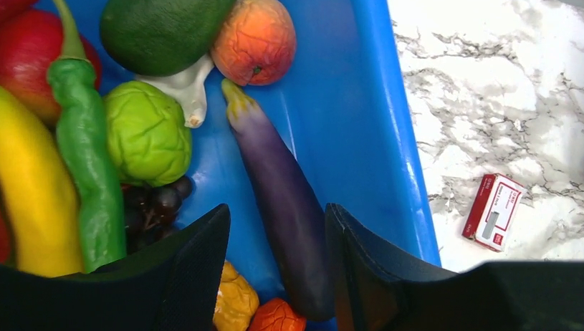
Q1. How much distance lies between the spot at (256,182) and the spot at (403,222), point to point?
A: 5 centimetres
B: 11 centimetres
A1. B

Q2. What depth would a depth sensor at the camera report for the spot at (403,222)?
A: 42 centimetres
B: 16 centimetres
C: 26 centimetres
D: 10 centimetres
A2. B

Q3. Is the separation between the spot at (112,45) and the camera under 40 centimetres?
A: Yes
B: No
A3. A

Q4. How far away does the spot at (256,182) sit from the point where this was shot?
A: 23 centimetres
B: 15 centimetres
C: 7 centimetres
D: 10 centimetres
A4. A

